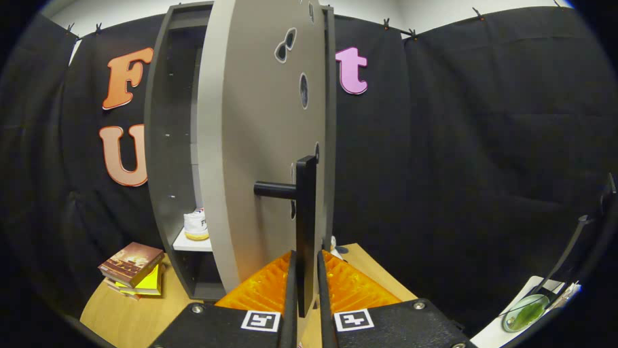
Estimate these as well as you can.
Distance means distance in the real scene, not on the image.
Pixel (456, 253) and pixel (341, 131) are 90.4 cm apart.
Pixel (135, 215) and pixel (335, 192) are 95.0 cm apart.
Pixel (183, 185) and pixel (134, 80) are 63.8 cm apart.
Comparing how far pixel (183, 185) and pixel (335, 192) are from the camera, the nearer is pixel (183, 185).
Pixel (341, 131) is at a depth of 98.2 cm.
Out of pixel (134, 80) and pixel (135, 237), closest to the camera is pixel (134, 80).
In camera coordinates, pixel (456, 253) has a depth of 86.0 cm.
